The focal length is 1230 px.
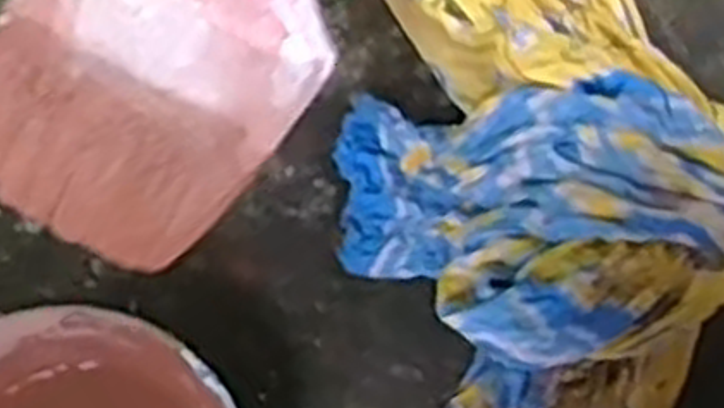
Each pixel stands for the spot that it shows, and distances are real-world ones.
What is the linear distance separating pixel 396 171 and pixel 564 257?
0.130 meters

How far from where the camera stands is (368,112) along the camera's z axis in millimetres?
761

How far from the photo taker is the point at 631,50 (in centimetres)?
75.7

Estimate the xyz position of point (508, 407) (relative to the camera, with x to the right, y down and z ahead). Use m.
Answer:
(0.083, 0.116, 0.698)

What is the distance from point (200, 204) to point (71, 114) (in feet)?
0.132

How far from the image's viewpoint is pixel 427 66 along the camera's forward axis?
2.557ft

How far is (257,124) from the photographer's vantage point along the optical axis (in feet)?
1.073

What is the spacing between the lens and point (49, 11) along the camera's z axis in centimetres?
31.3

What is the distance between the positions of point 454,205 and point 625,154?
0.370ft

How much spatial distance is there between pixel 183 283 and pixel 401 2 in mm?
219

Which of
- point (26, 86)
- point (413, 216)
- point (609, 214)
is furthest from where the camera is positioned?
point (413, 216)

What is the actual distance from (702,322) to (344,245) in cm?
22.0

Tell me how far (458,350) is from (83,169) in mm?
437

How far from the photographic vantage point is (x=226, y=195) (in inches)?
13.37

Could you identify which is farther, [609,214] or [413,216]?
[413,216]

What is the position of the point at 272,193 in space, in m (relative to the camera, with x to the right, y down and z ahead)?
(-0.055, -0.007, 0.787)

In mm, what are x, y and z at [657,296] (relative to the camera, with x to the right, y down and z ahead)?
(166, 52, 682)

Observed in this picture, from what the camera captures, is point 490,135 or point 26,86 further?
point 490,135

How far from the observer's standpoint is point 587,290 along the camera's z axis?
0.666 metres

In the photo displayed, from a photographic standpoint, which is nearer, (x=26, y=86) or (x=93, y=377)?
(x=26, y=86)

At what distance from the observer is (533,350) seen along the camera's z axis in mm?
677

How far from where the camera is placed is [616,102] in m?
0.706

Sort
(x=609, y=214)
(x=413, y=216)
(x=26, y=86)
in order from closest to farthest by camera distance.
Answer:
(x=26, y=86) → (x=609, y=214) → (x=413, y=216)
